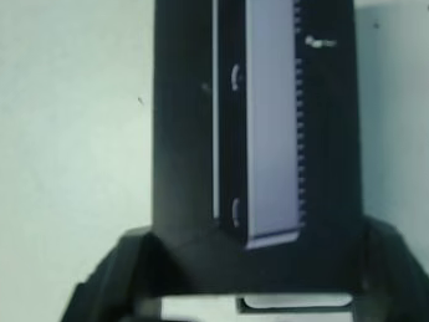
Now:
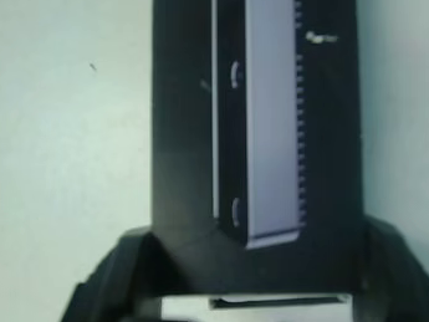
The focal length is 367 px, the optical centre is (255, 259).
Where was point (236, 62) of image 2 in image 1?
moved
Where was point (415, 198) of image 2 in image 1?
[425, 216]
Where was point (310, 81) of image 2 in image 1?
moved
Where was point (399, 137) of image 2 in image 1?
[410, 161]
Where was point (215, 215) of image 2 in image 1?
moved
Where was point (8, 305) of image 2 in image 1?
[56, 304]
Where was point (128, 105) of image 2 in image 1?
hidden
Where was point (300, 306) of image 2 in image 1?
[317, 312]
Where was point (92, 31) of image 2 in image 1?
[140, 67]
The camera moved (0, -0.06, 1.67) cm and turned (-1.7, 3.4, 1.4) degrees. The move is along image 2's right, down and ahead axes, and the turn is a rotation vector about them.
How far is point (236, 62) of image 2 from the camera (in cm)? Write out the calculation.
Match in image 1: it moved, so can't triangulate
Estimated depth ≈ 10.1 cm
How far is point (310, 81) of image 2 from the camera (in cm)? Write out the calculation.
Match in image 1: it moved, so can't triangulate
Estimated depth ≈ 10.0 cm
